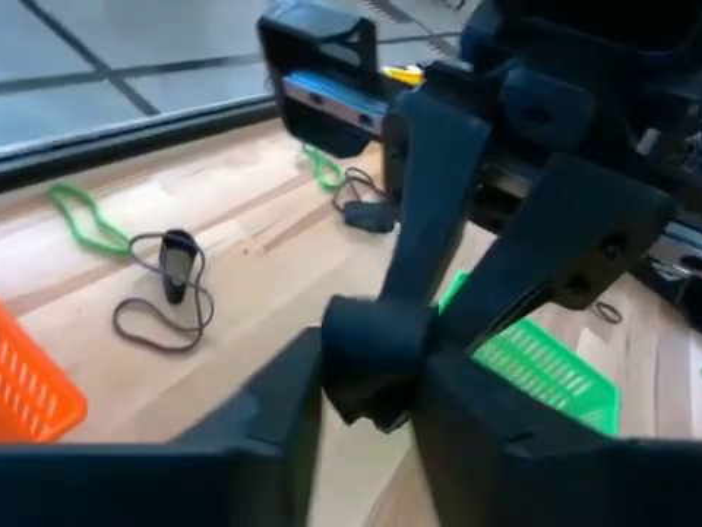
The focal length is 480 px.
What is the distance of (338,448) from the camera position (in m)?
0.30

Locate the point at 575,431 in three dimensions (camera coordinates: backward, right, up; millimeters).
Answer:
(-63, 29, -22)

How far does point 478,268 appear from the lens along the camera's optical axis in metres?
0.12

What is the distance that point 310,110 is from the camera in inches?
6.68

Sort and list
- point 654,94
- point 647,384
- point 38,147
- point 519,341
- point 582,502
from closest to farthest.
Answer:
point 582,502, point 654,94, point 38,147, point 519,341, point 647,384

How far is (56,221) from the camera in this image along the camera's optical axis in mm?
316

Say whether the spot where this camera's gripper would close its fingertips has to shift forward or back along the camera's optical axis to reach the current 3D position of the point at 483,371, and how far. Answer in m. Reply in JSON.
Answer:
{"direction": "back", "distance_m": 0.027}

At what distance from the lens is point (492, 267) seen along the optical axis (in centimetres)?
11.7

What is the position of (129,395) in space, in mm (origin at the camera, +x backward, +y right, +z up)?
(-260, -126, -75)

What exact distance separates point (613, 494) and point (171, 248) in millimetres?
325

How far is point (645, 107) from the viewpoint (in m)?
0.12

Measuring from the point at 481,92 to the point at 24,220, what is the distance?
12.26 inches

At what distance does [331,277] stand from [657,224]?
0.31 meters

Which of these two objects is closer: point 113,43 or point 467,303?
point 467,303

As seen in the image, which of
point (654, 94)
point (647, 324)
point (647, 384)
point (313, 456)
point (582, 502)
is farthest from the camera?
point (647, 324)

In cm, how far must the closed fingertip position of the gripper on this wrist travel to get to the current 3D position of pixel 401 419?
1.9

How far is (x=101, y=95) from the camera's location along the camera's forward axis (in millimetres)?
1869

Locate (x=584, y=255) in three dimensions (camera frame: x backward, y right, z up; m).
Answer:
(-0.114, 0.054, 0.002)

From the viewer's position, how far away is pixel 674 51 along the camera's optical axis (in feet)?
0.36

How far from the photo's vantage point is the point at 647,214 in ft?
0.35

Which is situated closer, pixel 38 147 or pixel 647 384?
pixel 38 147

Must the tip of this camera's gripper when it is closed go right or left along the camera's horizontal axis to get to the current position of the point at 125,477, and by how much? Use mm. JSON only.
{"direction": "left", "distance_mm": 21}

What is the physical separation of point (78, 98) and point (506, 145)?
6.851 feet

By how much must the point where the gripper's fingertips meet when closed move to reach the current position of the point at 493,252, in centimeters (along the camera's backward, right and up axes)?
(-0.8, 3.1, 2.3)

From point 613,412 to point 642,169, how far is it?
0.29m

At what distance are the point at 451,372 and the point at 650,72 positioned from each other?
89 mm

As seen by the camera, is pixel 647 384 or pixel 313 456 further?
pixel 647 384
